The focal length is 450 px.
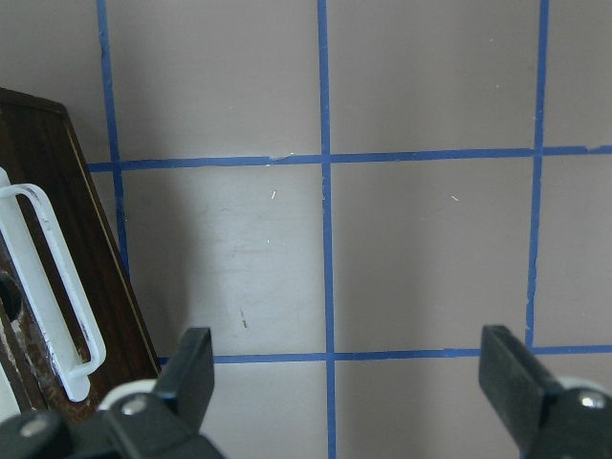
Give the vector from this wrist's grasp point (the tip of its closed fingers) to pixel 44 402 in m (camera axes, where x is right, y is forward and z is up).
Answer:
(-0.215, 0.178, -0.093)

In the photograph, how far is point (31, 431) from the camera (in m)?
0.089

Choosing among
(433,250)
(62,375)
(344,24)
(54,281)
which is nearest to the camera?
(62,375)

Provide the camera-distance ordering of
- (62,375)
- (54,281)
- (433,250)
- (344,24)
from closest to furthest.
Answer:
(62,375)
(54,281)
(344,24)
(433,250)

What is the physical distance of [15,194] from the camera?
13.77 inches

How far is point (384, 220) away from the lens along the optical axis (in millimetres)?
511

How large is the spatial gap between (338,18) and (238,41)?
110mm

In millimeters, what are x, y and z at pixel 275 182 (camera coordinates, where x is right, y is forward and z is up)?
(-43, 505, 52)

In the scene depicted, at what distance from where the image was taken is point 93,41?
0.482 m

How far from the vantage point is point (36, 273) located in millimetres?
355

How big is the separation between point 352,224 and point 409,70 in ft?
0.589

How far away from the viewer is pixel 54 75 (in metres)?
0.487

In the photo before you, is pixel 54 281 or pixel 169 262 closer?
pixel 54 281

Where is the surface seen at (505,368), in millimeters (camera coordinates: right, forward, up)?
(54, 126, -40)

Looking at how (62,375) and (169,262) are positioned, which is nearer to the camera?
(62,375)

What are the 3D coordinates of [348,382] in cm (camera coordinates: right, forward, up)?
(4.2, 54.2, -18.8)

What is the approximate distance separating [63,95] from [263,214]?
0.835 ft

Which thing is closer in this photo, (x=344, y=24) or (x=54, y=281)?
(x=54, y=281)

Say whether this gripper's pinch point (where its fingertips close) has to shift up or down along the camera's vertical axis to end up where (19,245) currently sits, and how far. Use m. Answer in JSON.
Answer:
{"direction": "up", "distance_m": 0.025}

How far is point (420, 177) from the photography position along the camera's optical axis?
0.504 metres

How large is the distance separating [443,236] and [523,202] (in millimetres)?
98

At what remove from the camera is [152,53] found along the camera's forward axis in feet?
1.587

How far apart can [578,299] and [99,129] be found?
58.2 centimetres

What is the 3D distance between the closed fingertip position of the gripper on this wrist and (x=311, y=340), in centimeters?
38.7

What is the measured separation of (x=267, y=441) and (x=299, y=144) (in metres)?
0.363

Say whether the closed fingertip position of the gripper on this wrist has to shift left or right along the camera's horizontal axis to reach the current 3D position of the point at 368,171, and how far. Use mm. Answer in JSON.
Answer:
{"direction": "right", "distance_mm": 50}

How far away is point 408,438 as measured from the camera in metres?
0.553
